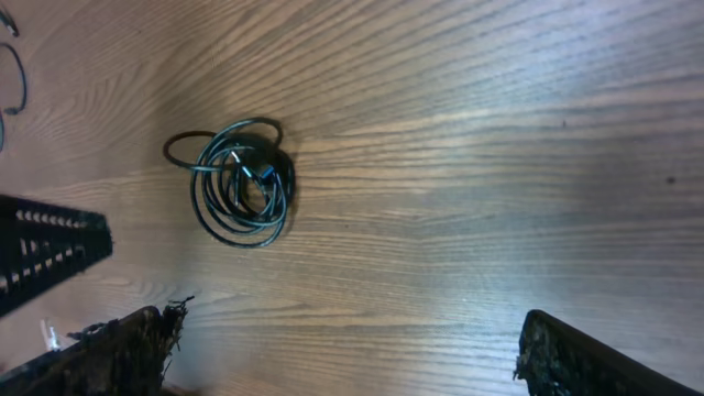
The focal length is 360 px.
Q: Calculate the distance from pixel 177,202 to pixel 583,351. (Unit: cm) Round it. Leave out the unit.
A: 45
Q: Estimate how far from the lens pixel 582,241 is. (Unit: cm) Round it. Leave out the unit.
A: 22
Q: Note to self: check how much farther pixel 189,224 is from the camera than pixel 583,351. (Unit: cm) Round it. Leave out the unit.
A: 36
Q: Can you tell how far pixel 342,342 is from the camera? (Unit: cm) Round it. Leave out the unit.
A: 35
